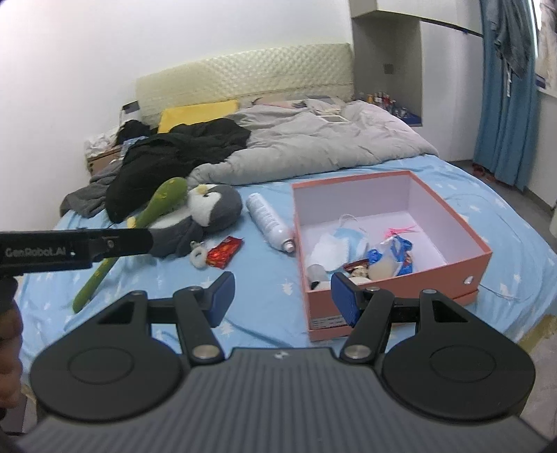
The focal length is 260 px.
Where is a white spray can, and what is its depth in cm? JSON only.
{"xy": [270, 221], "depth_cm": 59.1}
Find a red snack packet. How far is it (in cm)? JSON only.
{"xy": [225, 253], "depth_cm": 57.6}
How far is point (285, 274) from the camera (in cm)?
51.1
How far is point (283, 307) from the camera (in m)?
0.438
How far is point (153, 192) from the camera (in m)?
0.781
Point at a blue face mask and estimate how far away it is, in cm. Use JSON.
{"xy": [352, 240], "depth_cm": 53.1}
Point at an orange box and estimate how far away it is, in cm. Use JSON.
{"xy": [429, 282], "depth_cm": 31.6}
